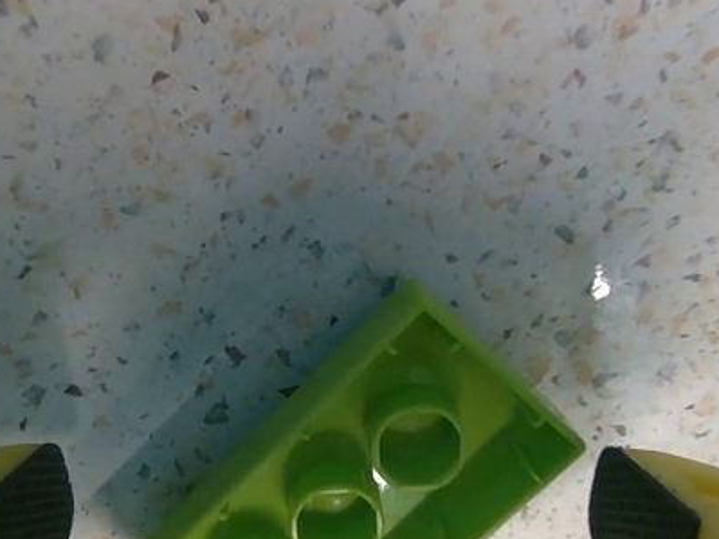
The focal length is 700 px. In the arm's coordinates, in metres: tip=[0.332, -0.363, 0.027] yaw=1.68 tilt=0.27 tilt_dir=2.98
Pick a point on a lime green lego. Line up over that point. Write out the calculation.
Lime green lego: at (348, 498)
Spot straight below the gripper: (329, 476)
Error right in the picture ≈ 0.002 m
Error up in the picture ≈ -0.005 m
Picture right, in the arm's axes = (cos(yaw), sin(yaw)) = (cos(1.68), sin(1.68)) = (-0.109, 0.994)
Picture up, in the arm's axes = (-sin(yaw), cos(yaw)) = (-0.994, -0.109)
Move = error right * picture right + error up * picture up = 0.002 * (-0.109, 0.994) + (-0.005) * (-0.994, -0.109) = (0.005, 0.003) m
New position = tip + move = (0.332, -0.363) + (0.005, 0.003) = (0.337, -0.360) m
Length of the move = sqrt(0.005^2 + 0.003^2) = 0.006 m
Lined up before the move (within 0.02 m)? 0.006 < 0.02, so yes
